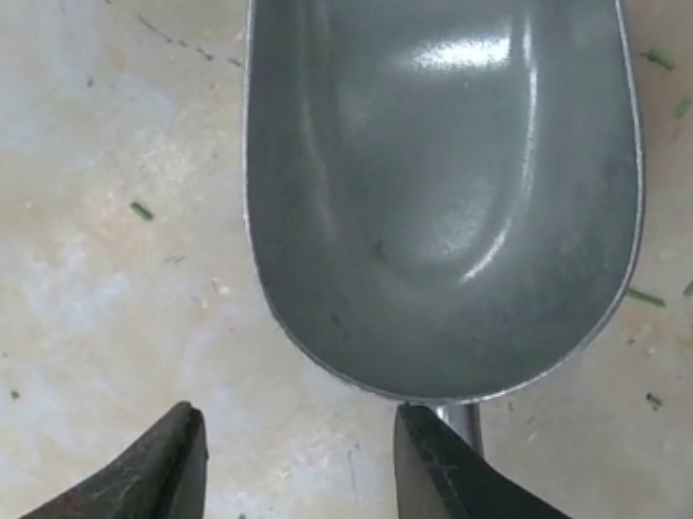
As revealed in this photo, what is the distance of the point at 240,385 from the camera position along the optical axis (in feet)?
0.71

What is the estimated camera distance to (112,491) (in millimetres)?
97

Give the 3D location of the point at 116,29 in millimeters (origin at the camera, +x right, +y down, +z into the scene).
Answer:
(-55, -55, 198)

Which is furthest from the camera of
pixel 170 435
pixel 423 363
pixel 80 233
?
pixel 80 233

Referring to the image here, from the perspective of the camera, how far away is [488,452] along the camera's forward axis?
0.722 ft

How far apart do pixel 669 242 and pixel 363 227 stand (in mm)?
77

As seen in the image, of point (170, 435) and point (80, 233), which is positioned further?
point (80, 233)

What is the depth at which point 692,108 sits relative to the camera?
0.20 m

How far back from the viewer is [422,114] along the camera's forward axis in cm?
20.1

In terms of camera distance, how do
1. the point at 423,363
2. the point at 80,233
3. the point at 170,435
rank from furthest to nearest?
the point at 80,233, the point at 423,363, the point at 170,435

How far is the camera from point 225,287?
0.693 feet

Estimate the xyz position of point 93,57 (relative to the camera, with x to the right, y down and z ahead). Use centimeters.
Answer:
(-6.1, -4.9, 19.9)

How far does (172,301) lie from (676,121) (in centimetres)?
13.3

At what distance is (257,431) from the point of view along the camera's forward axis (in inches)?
8.64

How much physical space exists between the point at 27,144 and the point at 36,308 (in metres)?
0.04

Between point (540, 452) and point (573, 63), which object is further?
point (540, 452)

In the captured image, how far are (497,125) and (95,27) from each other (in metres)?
0.10

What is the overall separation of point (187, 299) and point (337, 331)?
51 mm

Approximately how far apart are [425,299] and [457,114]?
4.6 cm

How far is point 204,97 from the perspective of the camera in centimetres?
20.1

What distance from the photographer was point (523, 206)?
0.671ft

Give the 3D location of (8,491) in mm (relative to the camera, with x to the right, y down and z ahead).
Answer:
(-96, 66, 225)

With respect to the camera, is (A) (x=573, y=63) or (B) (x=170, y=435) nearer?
(B) (x=170, y=435)
